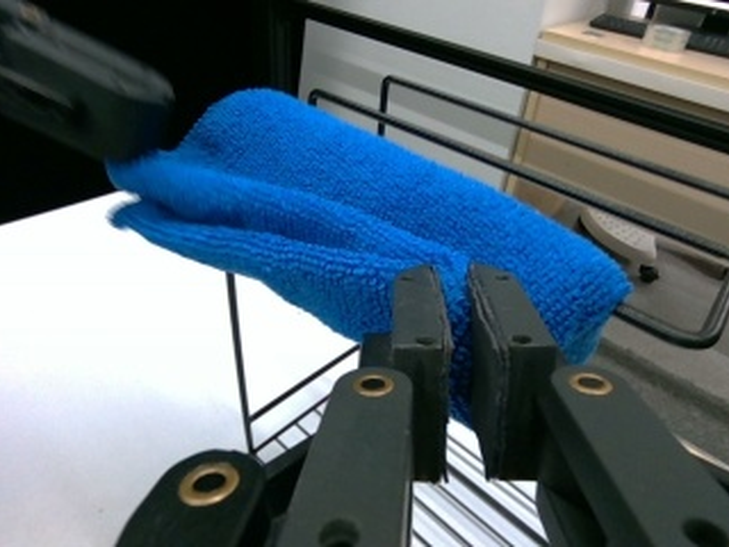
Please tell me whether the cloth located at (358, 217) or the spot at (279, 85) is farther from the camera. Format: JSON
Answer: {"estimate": "spot at (279, 85)"}
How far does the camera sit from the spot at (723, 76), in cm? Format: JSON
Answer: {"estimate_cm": 102.4}
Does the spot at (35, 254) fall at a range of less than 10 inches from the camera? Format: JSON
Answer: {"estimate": false}
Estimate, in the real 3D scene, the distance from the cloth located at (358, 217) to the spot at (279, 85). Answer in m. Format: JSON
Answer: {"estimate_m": 1.612}
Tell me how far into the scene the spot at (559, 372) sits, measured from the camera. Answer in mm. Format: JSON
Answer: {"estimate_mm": 68}
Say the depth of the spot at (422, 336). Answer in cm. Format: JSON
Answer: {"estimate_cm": 7.7}
